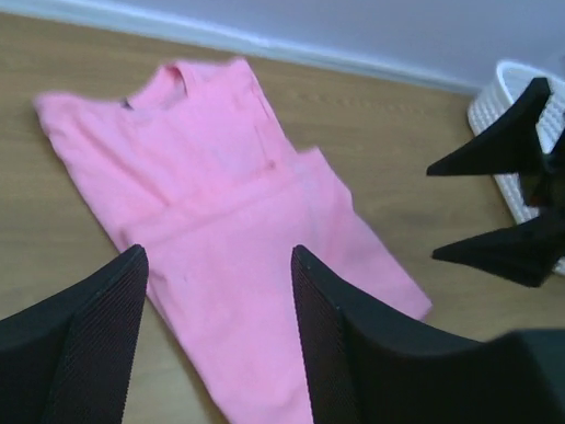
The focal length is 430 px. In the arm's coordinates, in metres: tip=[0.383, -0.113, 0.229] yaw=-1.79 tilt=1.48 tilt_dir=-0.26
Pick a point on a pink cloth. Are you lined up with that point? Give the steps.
Pink cloth: at (186, 171)
Going straight down, the gripper lands at: (116, 371)
Gap right in the picture ≈ 0.041 m
Gap up in the picture ≈ 0.193 m
Picture right, in the arm's axes = (cos(yaw), sin(yaw)) = (cos(-1.79), sin(-1.79)) = (-0.217, -0.976)
Picture up, in the arm's axes = (-sin(yaw), cos(yaw)) = (0.976, -0.217)
Move = gap right * picture right + gap up * picture up = 0.041 * (-0.217, -0.976) + 0.193 * (0.976, -0.217) = (0.179, -0.082) m
Target = tip + move = (0.383, -0.113) + (0.179, -0.082) = (0.562, -0.195) m
Distance to move = sqrt(0.179^2 + (-0.082)^2) = 0.197 m
Lined up (within 0.02 m)? 0.197 >= 0.02, so no
